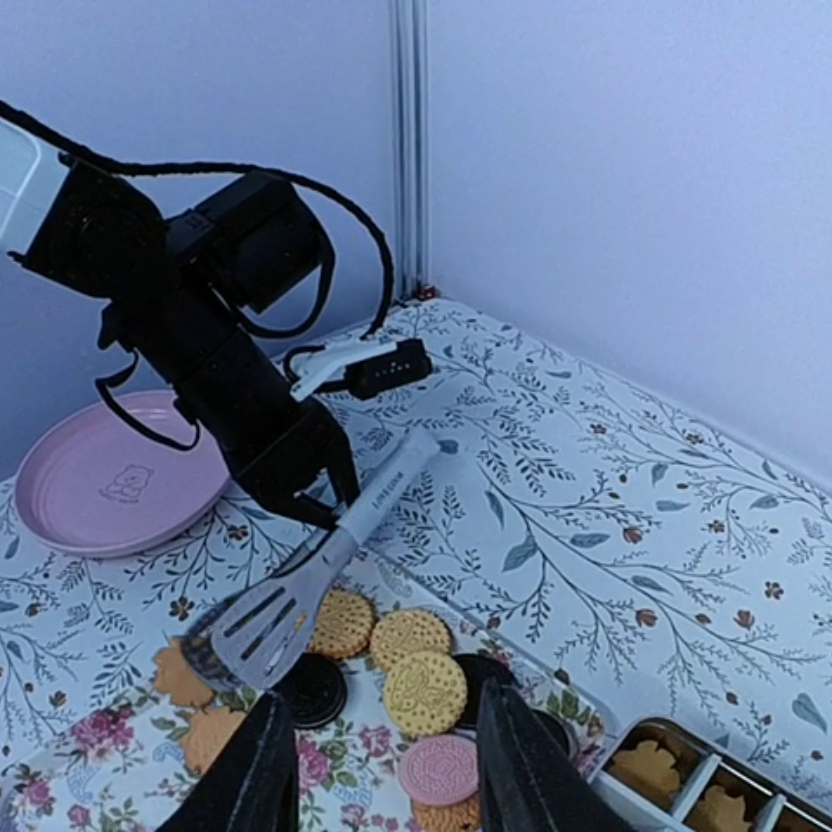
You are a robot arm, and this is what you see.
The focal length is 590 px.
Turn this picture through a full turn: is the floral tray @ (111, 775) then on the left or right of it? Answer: left
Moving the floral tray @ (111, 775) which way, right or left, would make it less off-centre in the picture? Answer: right
